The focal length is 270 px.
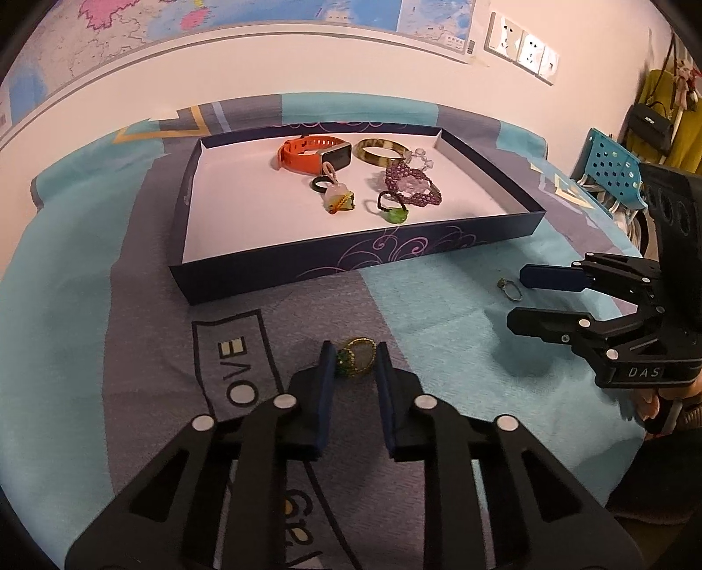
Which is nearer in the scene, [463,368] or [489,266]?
[463,368]

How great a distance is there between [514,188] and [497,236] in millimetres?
84

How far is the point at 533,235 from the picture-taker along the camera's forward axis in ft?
0.743

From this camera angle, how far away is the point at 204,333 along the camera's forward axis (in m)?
0.124

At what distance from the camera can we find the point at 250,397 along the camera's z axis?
0.109 meters

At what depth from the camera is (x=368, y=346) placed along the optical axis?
0.432 feet

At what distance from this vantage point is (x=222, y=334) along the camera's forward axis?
4.96 inches

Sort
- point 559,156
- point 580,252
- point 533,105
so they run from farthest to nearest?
1. point 559,156
2. point 533,105
3. point 580,252

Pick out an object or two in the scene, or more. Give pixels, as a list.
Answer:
- gold ring [356,356]

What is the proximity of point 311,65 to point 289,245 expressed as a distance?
0.315 meters

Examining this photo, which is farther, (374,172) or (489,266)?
(374,172)

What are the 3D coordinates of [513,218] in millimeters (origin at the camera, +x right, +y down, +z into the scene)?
(129, -52, 186)

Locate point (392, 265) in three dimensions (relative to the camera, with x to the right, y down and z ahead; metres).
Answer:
(0.026, -0.012, 0.172)

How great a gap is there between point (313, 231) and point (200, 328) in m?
0.098

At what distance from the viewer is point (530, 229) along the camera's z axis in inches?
8.46

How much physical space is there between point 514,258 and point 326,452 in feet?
0.658

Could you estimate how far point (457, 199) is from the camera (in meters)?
0.239

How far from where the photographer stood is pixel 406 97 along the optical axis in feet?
1.156
